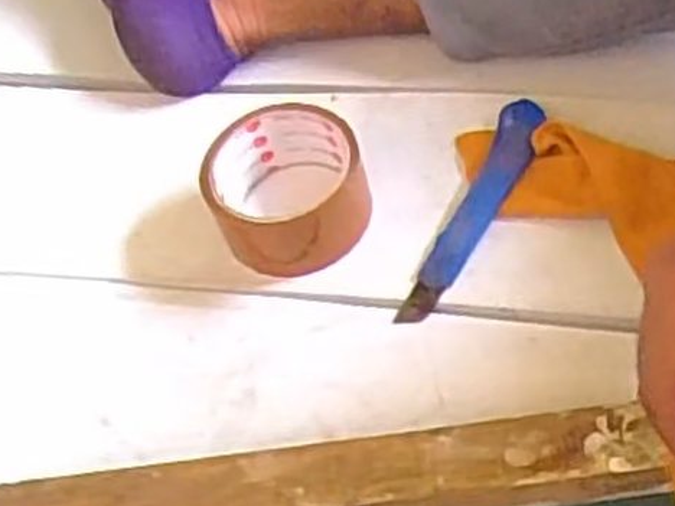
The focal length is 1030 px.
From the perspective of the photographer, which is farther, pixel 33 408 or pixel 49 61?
pixel 49 61

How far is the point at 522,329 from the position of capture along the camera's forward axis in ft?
1.834

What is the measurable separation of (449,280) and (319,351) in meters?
0.082

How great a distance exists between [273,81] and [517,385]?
0.859 feet

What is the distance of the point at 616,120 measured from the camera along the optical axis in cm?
62.2

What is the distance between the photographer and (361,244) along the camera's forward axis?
0.600 meters

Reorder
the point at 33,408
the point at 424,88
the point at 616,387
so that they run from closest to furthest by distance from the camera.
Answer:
the point at 616,387 → the point at 33,408 → the point at 424,88

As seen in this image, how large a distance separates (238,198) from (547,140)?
0.613ft

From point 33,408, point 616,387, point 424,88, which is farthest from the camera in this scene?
point 424,88

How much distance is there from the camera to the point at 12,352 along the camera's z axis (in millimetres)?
607

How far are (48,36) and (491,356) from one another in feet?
1.254

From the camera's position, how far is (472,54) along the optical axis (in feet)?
2.109

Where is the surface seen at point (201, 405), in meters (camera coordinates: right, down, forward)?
(-0.071, 0.081, 0.570)

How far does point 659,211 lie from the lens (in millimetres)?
568

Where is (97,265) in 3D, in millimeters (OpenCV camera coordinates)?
(-138, 7, 628)

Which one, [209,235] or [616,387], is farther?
[209,235]

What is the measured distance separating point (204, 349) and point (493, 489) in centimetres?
19.1

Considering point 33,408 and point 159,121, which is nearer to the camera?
point 33,408

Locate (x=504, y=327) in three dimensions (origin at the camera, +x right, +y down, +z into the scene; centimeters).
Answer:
(9.2, 4.1, 56.1)

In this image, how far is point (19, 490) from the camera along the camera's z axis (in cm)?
51.9

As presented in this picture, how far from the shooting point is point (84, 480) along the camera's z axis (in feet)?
1.698

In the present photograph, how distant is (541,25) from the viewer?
2.019 ft

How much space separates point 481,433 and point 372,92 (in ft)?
0.831
